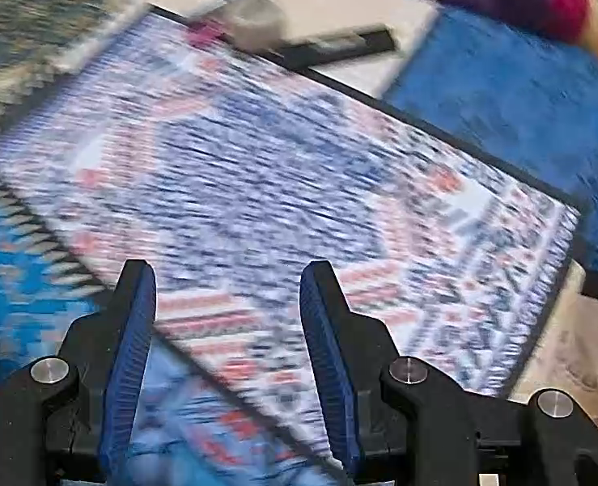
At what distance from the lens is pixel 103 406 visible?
0.244 feet

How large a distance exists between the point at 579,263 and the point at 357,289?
114 millimetres

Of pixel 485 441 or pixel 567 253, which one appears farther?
pixel 567 253

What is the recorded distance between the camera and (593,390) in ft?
0.74

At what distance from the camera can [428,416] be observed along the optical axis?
7.4 centimetres

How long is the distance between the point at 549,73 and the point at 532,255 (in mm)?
128

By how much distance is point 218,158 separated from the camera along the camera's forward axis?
0.27m

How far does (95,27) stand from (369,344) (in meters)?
0.34

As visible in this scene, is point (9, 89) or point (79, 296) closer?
point (79, 296)

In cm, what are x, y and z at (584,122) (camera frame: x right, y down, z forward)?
(17.3, -6.2, 25.7)

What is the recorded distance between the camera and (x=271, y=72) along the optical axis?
291 millimetres

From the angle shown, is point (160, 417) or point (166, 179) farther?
point (166, 179)

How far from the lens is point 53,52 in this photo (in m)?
0.32

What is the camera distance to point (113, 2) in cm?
34.8

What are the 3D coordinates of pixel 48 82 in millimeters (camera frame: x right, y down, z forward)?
(-176, -111, 308)

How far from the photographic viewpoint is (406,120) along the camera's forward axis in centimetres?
26.8

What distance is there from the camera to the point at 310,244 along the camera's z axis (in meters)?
0.24

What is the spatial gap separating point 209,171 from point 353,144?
79mm

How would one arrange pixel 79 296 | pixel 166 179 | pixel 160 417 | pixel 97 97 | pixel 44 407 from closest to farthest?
pixel 44 407, pixel 160 417, pixel 79 296, pixel 166 179, pixel 97 97

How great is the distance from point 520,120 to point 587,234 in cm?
7.7

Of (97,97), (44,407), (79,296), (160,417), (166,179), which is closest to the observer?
(44,407)

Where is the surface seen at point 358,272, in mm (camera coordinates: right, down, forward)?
(28, 14, 232)

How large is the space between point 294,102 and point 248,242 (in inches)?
3.58
